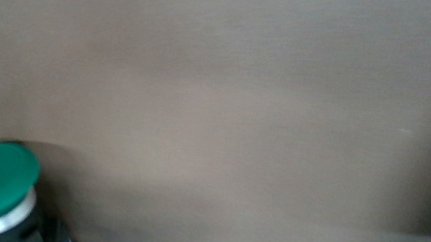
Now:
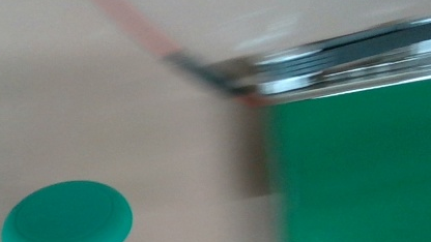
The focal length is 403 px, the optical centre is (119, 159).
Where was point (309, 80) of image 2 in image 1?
out of view
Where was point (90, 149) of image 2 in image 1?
[206, 46]
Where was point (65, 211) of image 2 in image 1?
moved
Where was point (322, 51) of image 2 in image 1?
out of view
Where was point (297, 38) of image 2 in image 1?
out of view
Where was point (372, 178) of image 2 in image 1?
out of view
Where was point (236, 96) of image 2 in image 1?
out of view
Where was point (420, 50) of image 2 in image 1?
out of view
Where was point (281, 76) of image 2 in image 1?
out of view
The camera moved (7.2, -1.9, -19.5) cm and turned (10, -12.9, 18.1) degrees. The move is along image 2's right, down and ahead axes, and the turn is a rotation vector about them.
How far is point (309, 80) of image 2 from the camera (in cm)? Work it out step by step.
Match in image 1: out of view, so can't triangulate
Depth by eye ≈ 23.3 cm
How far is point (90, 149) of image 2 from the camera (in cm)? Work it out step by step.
Match in image 1: (206, 46)
Lens distortion: small
Without the rotation = (206, 46) rotated by (-10, 12.9, -18.1) degrees = (270, 77)
Parallax in x = 270 - 90 = 180 px
Pixels from centre = 270 - 119 = 151 px
Depth = (focal length × move right - pixels from centre × move ahead) / parallax = (403 × 7.2 - 151 × (-19.5)) / 180 = (2901.6 - (-2944.5)) / 180 = 5846.1 / 180 = 32.5 cm
